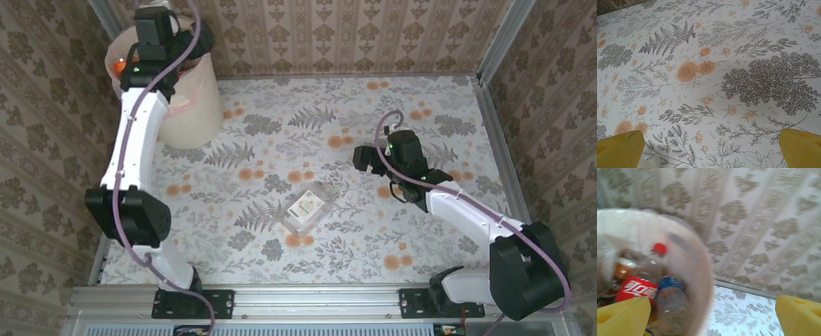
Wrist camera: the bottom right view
To grab the red label near (636, 288), do I steer left or right?
=> left
Estimate depth: the red label near (636, 288).
=> about 23.7 cm
Check whether the blue label near (671, 282) sits less than 17 cm away from the jaw tips. (Y/N)
=> N
